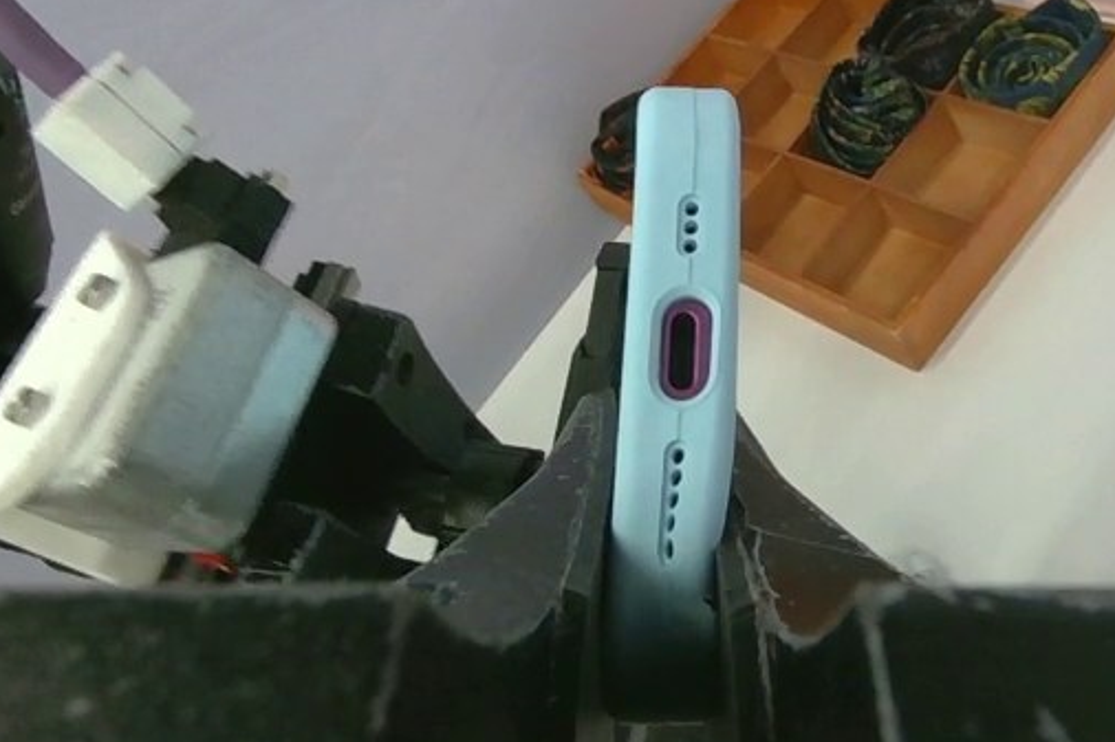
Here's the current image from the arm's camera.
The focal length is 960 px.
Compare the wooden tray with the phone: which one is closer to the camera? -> The phone
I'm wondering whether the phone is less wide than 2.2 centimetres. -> Yes
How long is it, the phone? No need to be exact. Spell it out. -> Seven centimetres
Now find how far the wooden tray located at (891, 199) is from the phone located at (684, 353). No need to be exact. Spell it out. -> Fifty-six centimetres
